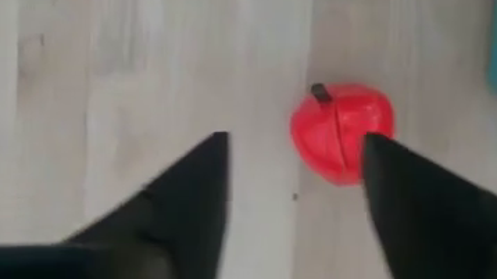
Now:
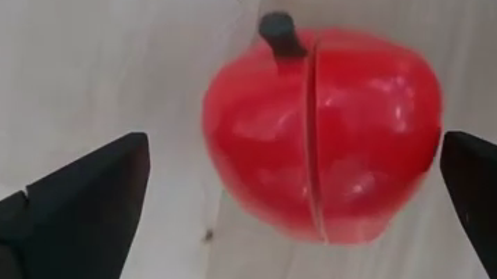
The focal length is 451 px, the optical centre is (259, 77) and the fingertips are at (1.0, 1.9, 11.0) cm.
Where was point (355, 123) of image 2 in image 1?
[355, 127]
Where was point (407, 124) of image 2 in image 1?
[378, 124]
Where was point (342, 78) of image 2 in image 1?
[348, 108]
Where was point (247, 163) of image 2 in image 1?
[312, 149]
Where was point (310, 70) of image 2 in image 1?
[334, 105]
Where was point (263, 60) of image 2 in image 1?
[313, 104]
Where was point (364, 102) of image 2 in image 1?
[358, 117]
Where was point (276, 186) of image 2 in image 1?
[327, 157]
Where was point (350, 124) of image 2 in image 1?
[353, 127]
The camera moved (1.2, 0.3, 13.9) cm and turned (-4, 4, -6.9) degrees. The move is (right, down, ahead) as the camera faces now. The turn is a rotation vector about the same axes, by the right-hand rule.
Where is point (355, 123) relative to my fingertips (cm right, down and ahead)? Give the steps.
Same point in image 1: (355, 127)
Lens distortion: small, but the shift is too small to rely on once the turn is undone
Depth ≈ 9.7 cm
Right of the camera = (x − centre x) × depth ÷ focal length = (355 − 259) × 9.7 ÷ 451 = 2.1 cm
Down from the camera = (y − centre y) × depth ÷ focal length = (123 − 77) × 9.7 ÷ 451 = 1.0 cm
Offset = (right, down, depth) − fingertips = (2.1, 1.0, 9.7) − (1.0, 1.9, 11.0) = (1.1, -0.9, -1.3) cm
Between the fingers? maybe
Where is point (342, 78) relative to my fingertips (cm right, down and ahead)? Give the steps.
Same point in image 1: (348, 108)
Lens distortion: small, but the shift is too small to rely on once the turn is undone
Depth ≈ 10.0 cm
Right of the camera = (x − centre x) × depth ÷ focal length = (342 − 259) × 10.0 ÷ 451 = 1.8 cm
Down from the camera = (y − centre y) × depth ÷ focal length = (78 − 77) × 10.0 ÷ 451 = 0.0 cm
Offset = (right, down, depth) − fingertips = (1.8, 0.0, 10.0) − (1.0, 1.9, 11.0) = (0.8, -1.9, -1.0) cm
Between the fingers? no
